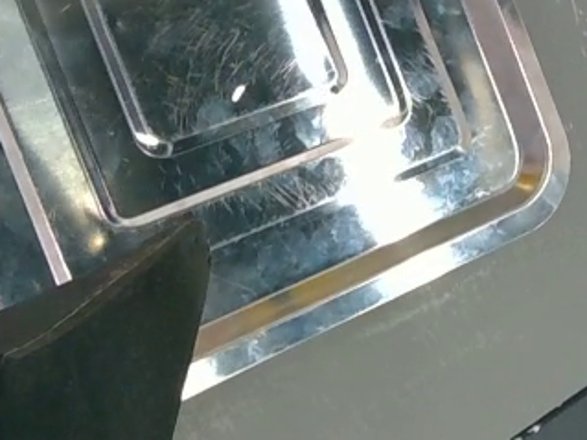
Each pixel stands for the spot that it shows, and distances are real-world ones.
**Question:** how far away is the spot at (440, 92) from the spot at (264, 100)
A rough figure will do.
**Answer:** approx. 8 centimeters

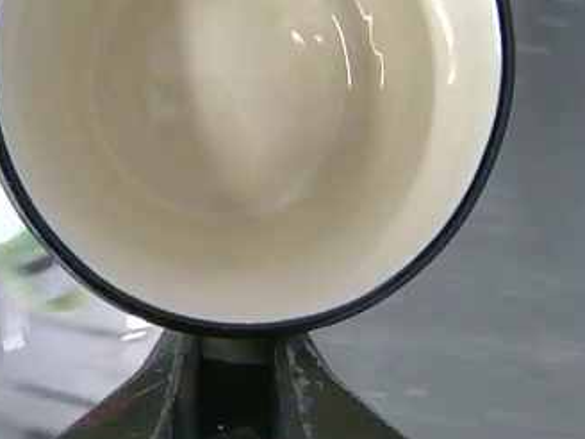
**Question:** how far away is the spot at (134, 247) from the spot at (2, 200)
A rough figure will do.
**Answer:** approx. 18 centimeters

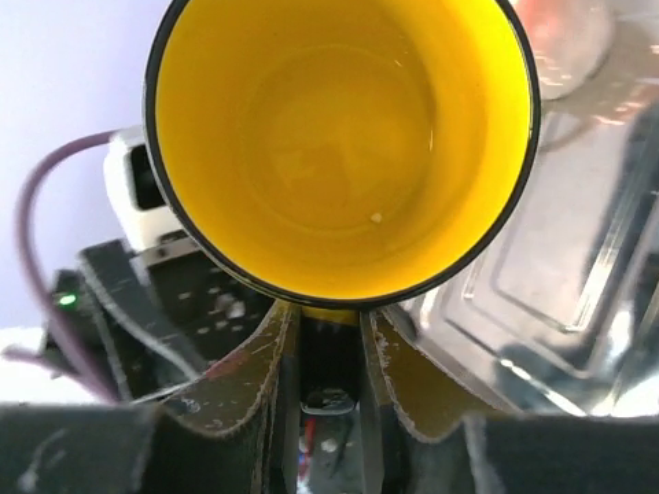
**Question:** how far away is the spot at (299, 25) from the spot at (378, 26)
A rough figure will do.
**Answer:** approx. 2 centimeters

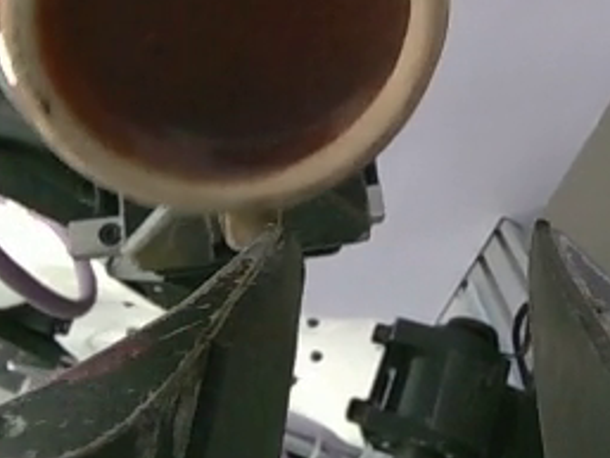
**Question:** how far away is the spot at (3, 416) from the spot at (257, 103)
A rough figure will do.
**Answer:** approx. 3 centimeters

